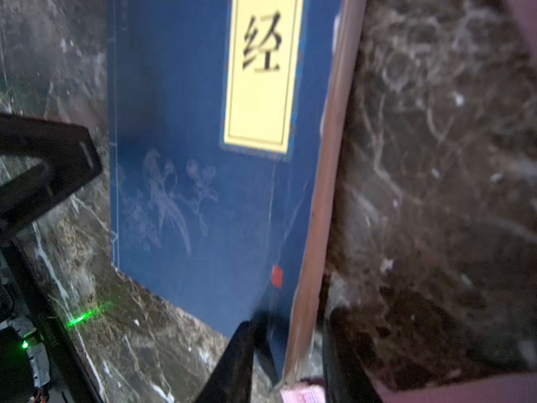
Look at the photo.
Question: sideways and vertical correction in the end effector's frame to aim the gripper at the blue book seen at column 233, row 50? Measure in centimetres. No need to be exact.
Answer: left 2 and up 9

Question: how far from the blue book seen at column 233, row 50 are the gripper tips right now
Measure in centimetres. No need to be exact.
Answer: 10

